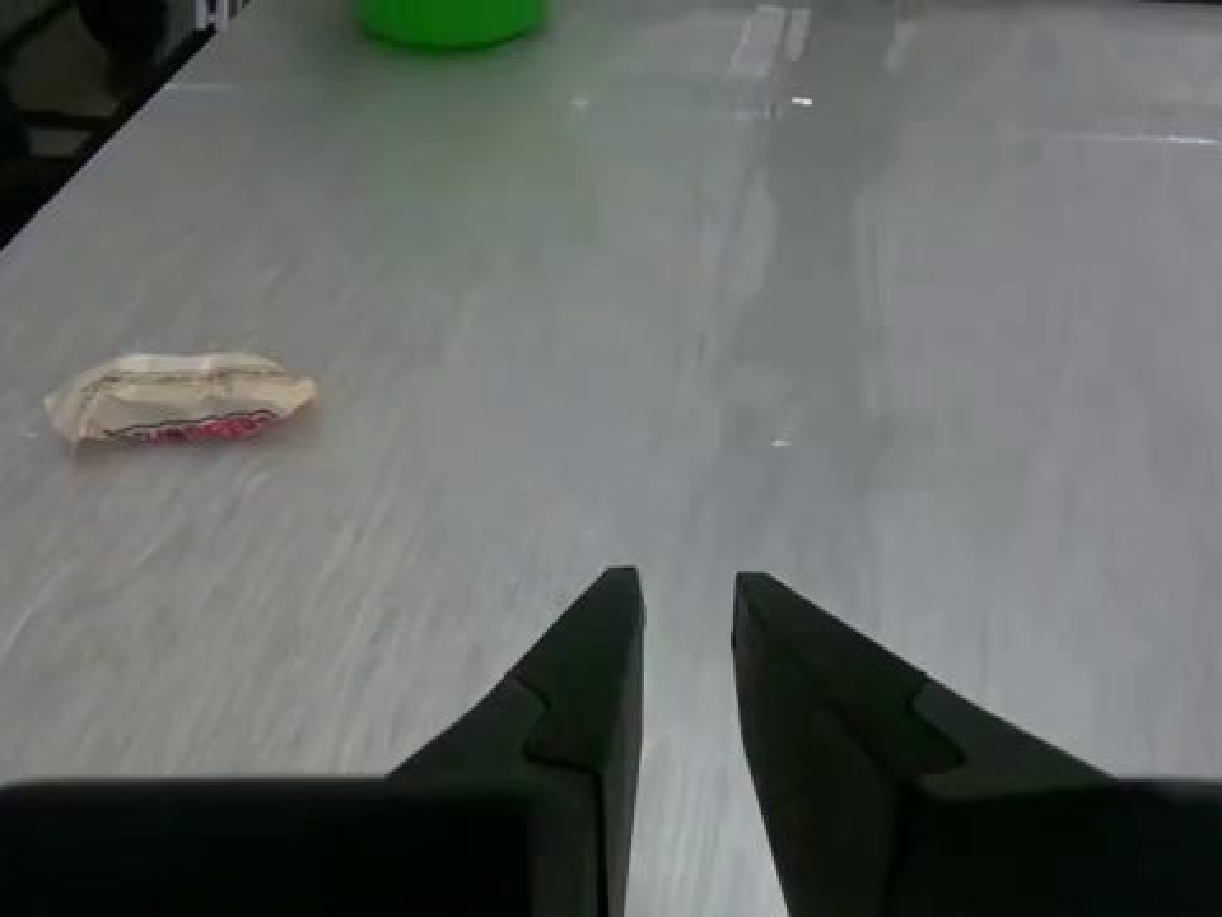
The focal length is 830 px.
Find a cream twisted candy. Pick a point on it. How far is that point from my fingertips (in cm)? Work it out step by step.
Where the fingertips would meet: at (693, 604), depth ~ 10.9 cm
Cream twisted candy: at (146, 398), depth ~ 25.3 cm
Forward = object depth - fingertip depth = 25.3 - 10.9 = 14.4 cm
Right of the fingertips ~ -15.4 cm
Down from the fingertips ~ -3.8 cm
Total distance = sqrt(forward**2 + right**2 + down**2) = sqrt(14.4**2 + (-15.4)**2 + (-3.8)**2) = 21.4 cm
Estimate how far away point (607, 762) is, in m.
0.063
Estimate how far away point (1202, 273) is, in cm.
32.8
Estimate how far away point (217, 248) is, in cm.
32.9
